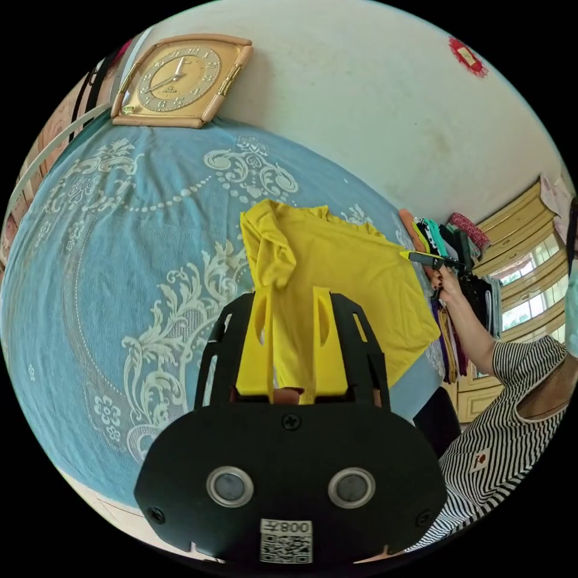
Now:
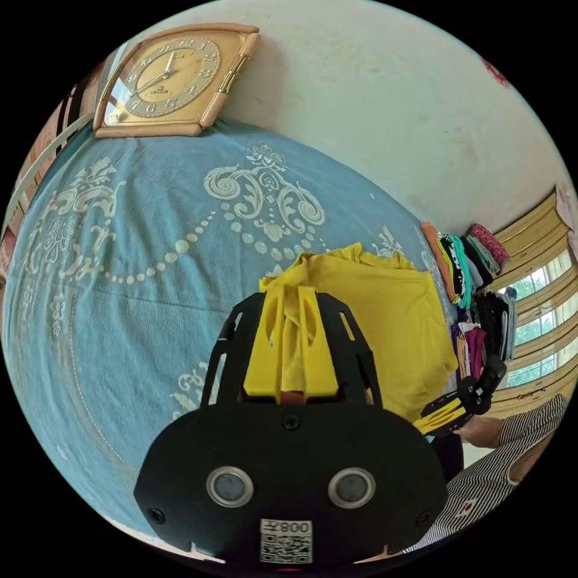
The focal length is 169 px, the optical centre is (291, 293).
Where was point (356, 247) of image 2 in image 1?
[323, 208]
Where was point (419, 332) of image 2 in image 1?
[391, 289]
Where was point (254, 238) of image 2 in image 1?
[239, 193]
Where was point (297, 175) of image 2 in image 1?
[277, 159]
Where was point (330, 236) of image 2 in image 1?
[301, 200]
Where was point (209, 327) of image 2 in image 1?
[199, 241]
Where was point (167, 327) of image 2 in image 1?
[167, 238]
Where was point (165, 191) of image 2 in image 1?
[175, 162]
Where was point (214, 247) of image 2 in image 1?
[208, 195]
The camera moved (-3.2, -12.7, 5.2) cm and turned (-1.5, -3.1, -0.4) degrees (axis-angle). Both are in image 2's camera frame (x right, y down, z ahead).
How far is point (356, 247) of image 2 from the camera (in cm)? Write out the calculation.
Match in image 1: (323, 208)
Lens distortion: too large to triangulate
Depth ≈ 32.7 cm
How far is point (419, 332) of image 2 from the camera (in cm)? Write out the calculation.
Match in image 1: (391, 289)
Lens distortion: too large to triangulate
Depth ≈ 37.7 cm
